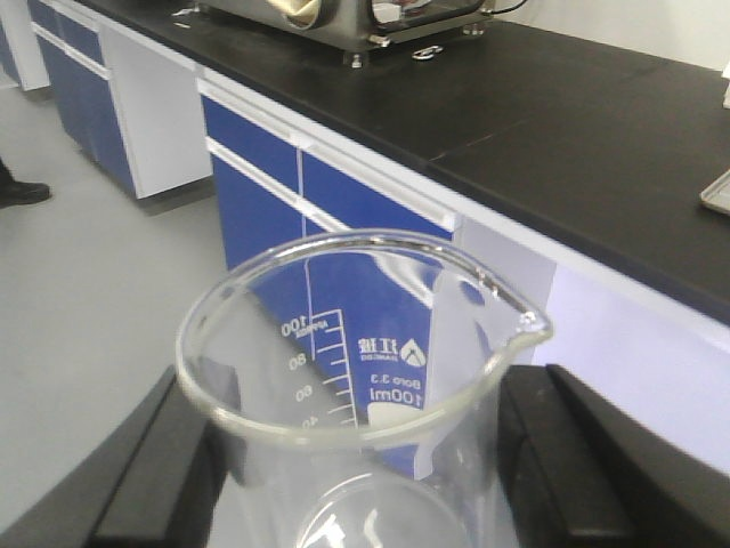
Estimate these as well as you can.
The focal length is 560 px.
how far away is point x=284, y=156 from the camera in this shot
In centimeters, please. around 114.1 cm
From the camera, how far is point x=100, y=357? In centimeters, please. around 153.8 cm
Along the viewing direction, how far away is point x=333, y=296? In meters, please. around 0.139 m
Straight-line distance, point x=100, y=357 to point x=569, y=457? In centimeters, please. around 165.0 cm
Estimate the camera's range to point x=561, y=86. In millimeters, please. around 1061 mm
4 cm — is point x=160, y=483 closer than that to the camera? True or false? false
